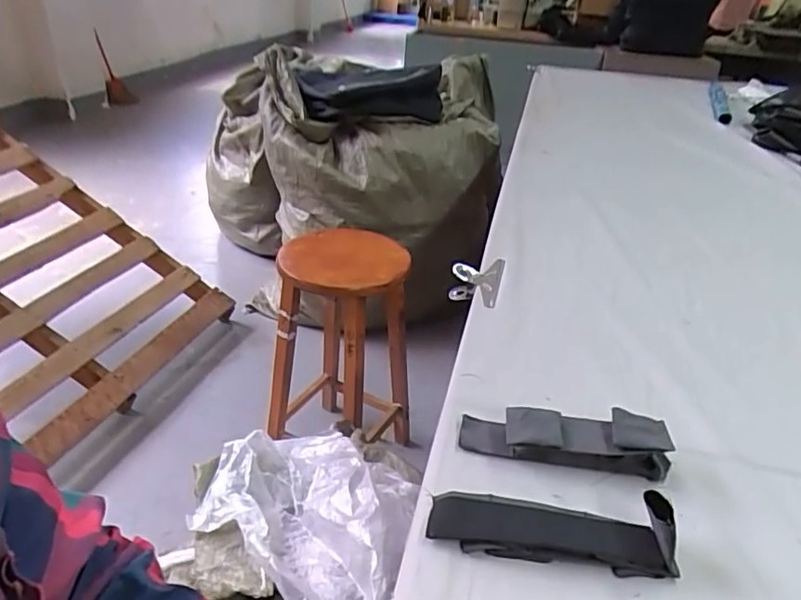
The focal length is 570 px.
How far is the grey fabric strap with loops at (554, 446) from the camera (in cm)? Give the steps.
Opposite edges: (461, 417), (674, 450)
True size: about 20.4 cm
Apparent size = sqrt((674 - 461)^2 + (450 - 417)^2) = 216 px
Depth = focal length * true size / apparent size = 570 * 20.4 / 216 = 53.8 cm
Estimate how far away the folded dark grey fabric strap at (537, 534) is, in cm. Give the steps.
Opposite edges: (425, 534), (676, 534)
True size: about 20.0 cm
Apparent size = 676 - 425 = 251 px
Depth = focal length * true size / apparent size = 570 * 20.0 / 251 = 45.4 cm
